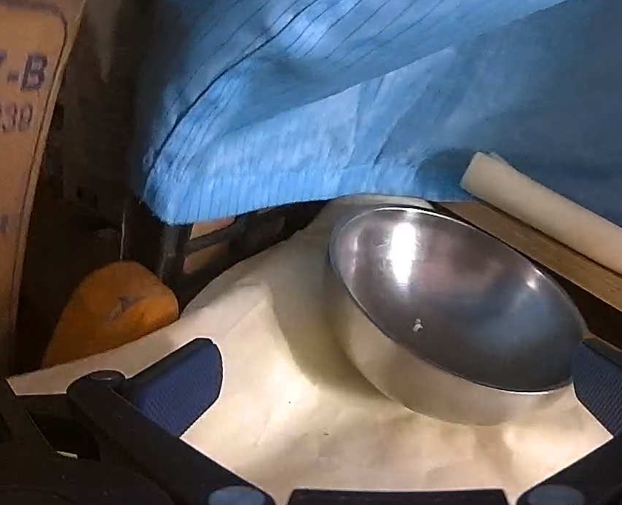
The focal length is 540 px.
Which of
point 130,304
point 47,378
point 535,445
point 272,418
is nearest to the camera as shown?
point 47,378

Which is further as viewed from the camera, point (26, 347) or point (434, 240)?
point (434, 240)

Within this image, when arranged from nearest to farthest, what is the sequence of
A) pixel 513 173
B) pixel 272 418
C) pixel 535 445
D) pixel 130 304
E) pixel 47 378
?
pixel 47 378 < pixel 130 304 < pixel 272 418 < pixel 535 445 < pixel 513 173

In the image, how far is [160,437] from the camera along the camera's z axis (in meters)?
0.081

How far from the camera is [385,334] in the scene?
0.636ft

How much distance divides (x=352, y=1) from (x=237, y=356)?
4.79 inches

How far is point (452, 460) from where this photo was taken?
0.654 feet

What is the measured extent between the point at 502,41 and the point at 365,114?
0.073m

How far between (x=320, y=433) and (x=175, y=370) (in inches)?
3.69

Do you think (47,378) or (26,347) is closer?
(47,378)

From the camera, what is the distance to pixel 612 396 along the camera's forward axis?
4.24 inches

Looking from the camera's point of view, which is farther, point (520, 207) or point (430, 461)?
point (520, 207)

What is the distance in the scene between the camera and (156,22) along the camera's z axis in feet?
0.484

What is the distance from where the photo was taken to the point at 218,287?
0.210 metres

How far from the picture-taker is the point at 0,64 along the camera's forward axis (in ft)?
0.354

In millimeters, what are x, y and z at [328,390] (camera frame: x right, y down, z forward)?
(6, 56, 218)

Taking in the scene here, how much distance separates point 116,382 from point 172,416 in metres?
0.018

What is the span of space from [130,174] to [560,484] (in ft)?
0.516

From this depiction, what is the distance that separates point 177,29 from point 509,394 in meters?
0.163

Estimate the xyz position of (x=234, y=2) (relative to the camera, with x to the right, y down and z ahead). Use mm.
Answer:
(-22, -66, 134)

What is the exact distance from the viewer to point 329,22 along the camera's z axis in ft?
0.461

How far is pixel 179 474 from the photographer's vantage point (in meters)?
0.071

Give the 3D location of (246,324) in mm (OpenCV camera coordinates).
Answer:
(-24, 26, 198)
